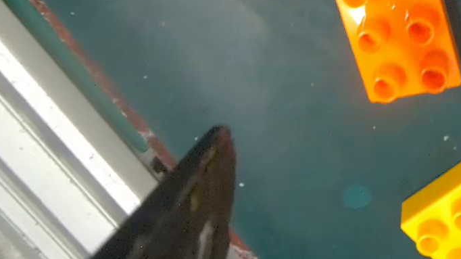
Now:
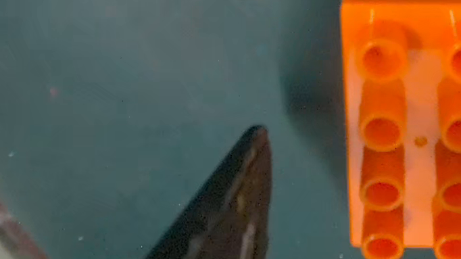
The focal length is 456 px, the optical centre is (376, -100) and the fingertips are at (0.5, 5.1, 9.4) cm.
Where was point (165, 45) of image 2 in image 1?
out of view
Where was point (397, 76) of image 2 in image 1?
out of view
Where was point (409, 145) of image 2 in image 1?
[372, 1]
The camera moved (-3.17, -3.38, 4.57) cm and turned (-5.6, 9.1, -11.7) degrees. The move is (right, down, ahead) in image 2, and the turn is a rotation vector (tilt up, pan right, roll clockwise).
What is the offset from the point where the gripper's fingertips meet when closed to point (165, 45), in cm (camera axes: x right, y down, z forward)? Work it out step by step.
Same point in image 1: out of view, so can't triangulate
Depth by eye ~ 9.9 cm
Right of the camera ~ -4.6 cm
Down from the camera ~ 2.9 cm
Offset = (right, down, depth) - fingertips = (-4.6, 2.9, 9.9) - (0.5, 5.1, 9.4) = (-5.1, -2.2, 0.5) cm
If I closed now, would that point be between the fingertips? no
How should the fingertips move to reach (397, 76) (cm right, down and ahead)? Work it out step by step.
Same point in image 1: out of view, so can't triangulate
Depth by eye ~ 8.0 cm
Right of the camera ~ 0.4 cm
Down from the camera ~ 2.9 cm
Offset = (right, down, depth) - fingertips = (0.4, 2.9, 8.0) - (0.5, 5.1, 9.4) = (-0.1, -2.2, -1.4) cm
If I closed now, would that point be between the fingertips? no
